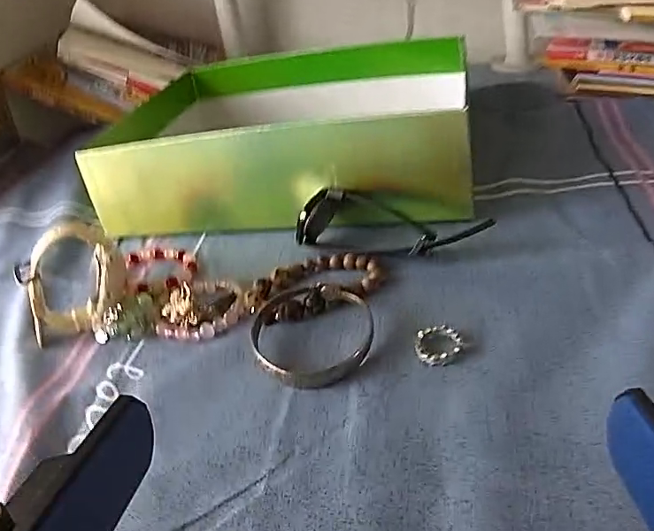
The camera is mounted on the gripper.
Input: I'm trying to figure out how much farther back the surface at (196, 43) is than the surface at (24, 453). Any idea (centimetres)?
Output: 46.1 centimeters
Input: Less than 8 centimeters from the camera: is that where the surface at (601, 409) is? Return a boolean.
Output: False
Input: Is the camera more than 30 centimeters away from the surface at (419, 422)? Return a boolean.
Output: False
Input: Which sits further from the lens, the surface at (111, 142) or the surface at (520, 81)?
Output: The surface at (520, 81)
